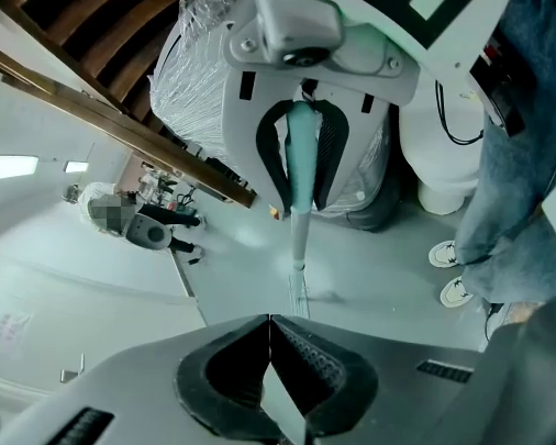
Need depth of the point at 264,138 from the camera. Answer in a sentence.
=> Looking through the camera, the point at 264,138 is about 10.2 cm away.
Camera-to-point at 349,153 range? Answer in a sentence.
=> The distance from the camera to the point at 349,153 is 11.3 cm.
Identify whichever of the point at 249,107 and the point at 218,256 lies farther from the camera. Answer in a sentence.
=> When the point at 249,107 and the point at 218,256 are compared by camera distance, the farther is the point at 218,256.
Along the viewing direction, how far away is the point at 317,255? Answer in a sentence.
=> In this image, the depth of the point at 317,255 is roughly 112.6 cm.
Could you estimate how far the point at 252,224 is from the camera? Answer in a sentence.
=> The estimated depth of the point at 252,224 from the camera is 173.6 cm.
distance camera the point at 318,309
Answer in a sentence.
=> The distance from the camera to the point at 318,309 is 96.1 cm.
